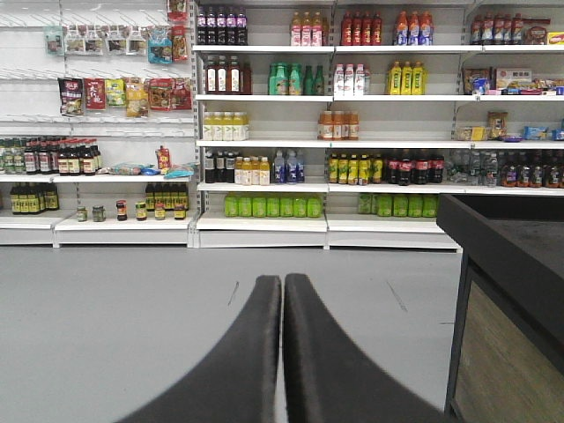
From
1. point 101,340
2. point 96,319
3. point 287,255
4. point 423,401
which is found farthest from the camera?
point 287,255

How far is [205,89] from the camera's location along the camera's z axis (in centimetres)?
275.5

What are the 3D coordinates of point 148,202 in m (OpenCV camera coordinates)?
(-0.917, 0.027, 3.059)

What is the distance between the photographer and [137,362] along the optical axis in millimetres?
1654

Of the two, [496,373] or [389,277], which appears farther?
[389,277]

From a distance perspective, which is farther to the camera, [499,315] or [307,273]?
[307,273]

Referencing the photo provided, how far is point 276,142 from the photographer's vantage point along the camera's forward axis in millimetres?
2811

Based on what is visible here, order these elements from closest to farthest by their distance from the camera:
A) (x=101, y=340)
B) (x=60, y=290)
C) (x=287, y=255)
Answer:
(x=101, y=340) < (x=60, y=290) < (x=287, y=255)

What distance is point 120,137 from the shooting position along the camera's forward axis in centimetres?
307.7

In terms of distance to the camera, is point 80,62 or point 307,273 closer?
point 307,273

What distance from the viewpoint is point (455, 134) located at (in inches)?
117.06

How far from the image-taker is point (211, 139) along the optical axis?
279.0 cm

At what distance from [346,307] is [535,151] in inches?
68.96

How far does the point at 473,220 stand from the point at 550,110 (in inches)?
96.45

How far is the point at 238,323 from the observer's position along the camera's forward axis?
0.088 metres

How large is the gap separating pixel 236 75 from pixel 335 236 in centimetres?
119.6

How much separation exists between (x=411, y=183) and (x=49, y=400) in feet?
7.612

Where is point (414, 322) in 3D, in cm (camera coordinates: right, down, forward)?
(60.5, 55.9, 196.0)

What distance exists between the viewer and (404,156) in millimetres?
2883

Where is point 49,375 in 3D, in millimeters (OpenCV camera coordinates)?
(-820, 634, 1573)

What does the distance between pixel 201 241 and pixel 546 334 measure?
2247mm

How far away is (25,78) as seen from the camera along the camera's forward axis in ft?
9.805

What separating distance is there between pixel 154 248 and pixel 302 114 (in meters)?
1.343
